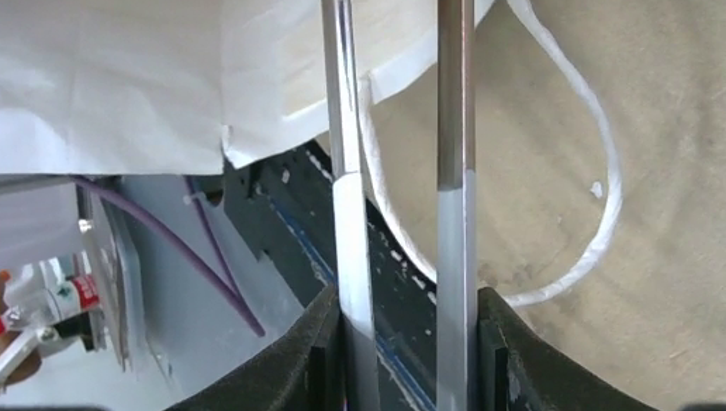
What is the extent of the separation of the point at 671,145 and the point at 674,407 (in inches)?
3.61

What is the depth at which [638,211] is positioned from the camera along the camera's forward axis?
19.5 cm

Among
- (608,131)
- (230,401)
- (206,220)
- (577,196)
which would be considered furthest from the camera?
(206,220)

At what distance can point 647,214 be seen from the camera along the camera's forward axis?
0.633 feet

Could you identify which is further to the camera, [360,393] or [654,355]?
[654,355]

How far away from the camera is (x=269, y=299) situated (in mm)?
474

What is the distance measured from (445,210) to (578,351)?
5.36 inches

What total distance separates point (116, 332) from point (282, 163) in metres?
0.609

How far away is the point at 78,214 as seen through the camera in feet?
3.641

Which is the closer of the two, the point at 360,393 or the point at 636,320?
the point at 360,393

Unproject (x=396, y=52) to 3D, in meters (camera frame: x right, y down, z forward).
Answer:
(0.011, -0.051, 0.205)

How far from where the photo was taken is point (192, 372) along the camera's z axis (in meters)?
0.737

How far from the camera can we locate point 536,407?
0.240ft

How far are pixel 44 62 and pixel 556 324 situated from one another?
21.1 cm

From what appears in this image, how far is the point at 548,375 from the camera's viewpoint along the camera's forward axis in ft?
0.285

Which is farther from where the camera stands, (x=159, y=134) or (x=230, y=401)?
(x=159, y=134)

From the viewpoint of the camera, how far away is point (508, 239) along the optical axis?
251mm

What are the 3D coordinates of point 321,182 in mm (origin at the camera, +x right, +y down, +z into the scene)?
(-24, -14, 371)

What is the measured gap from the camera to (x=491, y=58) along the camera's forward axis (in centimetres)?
23.7

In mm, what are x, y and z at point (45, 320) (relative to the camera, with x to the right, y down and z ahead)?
(-609, 223, 1213)

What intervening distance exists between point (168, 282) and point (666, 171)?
24.99 inches

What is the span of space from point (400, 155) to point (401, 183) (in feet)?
0.048

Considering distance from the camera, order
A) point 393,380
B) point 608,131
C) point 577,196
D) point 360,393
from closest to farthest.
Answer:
point 360,393 < point 608,131 < point 577,196 < point 393,380
